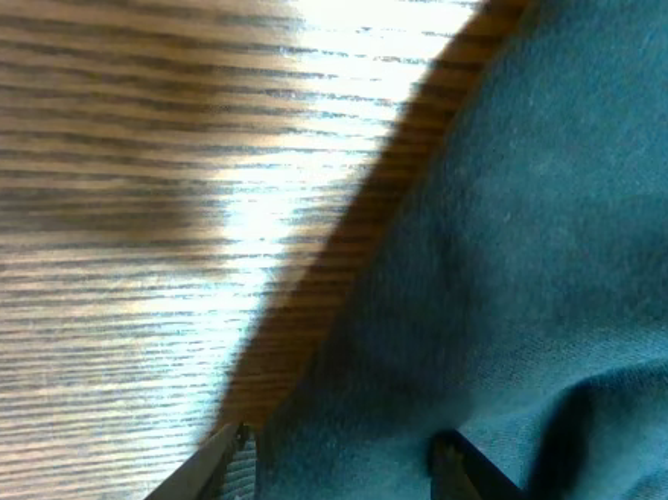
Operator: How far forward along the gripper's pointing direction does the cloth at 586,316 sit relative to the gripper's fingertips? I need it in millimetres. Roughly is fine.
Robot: 34 millimeters
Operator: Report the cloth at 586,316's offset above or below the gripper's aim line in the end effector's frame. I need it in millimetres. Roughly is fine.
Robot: 10 millimeters up
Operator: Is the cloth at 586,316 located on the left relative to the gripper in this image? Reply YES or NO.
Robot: NO
